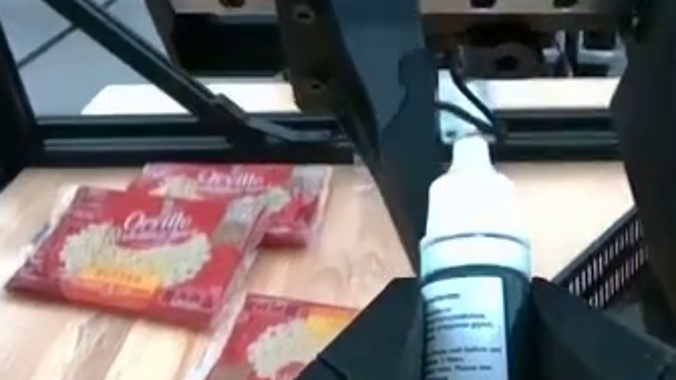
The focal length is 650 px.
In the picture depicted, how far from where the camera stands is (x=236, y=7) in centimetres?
16.0

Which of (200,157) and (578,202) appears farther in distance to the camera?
(200,157)

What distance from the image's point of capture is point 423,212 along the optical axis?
0.383 ft

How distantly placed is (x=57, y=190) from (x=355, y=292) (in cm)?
30.8

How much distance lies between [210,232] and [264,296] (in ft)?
0.261

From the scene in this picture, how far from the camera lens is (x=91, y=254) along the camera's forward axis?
486 millimetres

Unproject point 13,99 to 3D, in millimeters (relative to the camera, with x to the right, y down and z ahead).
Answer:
(-286, -80, 607)

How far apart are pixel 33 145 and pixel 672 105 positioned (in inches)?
24.29

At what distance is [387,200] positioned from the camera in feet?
0.404

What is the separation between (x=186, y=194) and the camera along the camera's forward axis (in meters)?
0.535

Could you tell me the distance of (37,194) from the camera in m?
0.600

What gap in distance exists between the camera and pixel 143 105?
0.726 m

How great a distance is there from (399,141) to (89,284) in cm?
39.3

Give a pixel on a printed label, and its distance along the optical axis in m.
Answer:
[467,310], 0.087 m

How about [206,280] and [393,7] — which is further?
[206,280]

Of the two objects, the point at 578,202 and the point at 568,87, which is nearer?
the point at 578,202

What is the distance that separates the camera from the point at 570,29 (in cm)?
16.3

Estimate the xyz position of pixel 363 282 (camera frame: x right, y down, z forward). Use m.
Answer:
(0.019, 0.065, 0.457)
